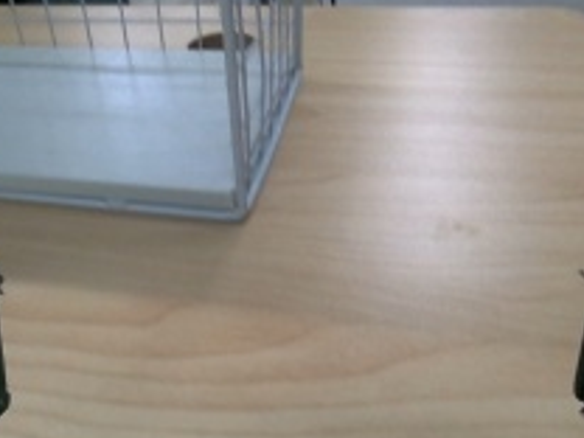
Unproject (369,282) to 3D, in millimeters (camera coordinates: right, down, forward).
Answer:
(28, 24, 233)

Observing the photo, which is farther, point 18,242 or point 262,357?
point 18,242

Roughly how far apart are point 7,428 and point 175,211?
0.116m

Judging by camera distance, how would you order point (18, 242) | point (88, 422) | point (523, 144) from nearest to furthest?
point (88, 422)
point (18, 242)
point (523, 144)

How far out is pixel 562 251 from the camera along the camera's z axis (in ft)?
0.802

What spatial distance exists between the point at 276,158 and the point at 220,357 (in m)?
0.129

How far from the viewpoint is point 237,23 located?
0.248m

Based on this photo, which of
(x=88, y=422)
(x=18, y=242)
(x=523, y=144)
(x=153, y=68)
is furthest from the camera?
(x=153, y=68)

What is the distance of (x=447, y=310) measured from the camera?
220mm

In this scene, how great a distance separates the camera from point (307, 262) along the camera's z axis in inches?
9.58

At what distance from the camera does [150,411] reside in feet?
0.614

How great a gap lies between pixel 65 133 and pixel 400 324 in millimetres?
195

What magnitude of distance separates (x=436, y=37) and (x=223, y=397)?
1.031 feet

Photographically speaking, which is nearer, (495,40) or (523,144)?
(523,144)

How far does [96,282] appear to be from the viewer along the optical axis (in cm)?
23.6

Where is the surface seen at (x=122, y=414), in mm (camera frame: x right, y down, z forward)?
(-54, 62, 187)

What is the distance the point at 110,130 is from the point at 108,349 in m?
0.137

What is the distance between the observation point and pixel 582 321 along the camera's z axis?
215 mm

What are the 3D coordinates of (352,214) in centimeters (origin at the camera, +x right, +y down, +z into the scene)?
(2.5, -0.2, 26.7)

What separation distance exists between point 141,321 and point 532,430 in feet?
0.434

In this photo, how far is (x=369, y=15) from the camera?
46.5cm

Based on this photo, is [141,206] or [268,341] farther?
[141,206]

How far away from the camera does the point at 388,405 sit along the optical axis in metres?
0.189
